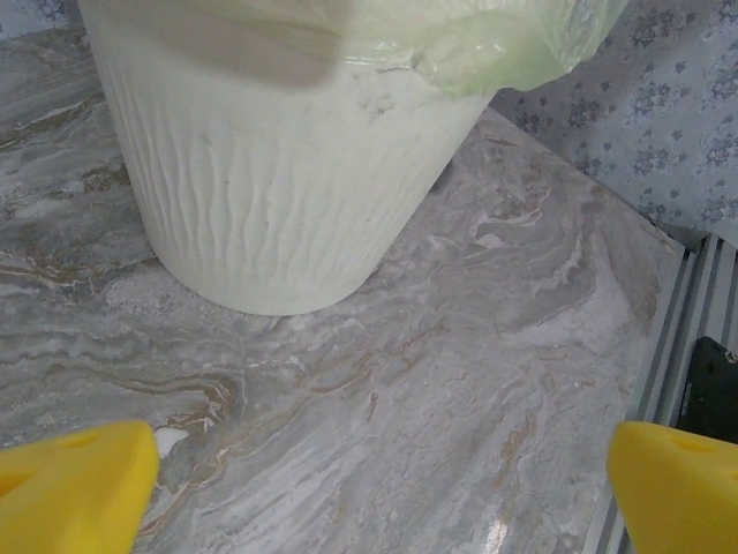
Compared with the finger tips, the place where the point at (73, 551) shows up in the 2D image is lower.
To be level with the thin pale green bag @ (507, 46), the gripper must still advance 12.2 centimeters.
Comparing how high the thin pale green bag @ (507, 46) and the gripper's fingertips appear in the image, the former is higher.
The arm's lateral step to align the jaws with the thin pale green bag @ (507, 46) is 4.7 centimeters to the right.
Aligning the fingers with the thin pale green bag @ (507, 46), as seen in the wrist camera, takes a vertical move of 7.7 centimeters up.
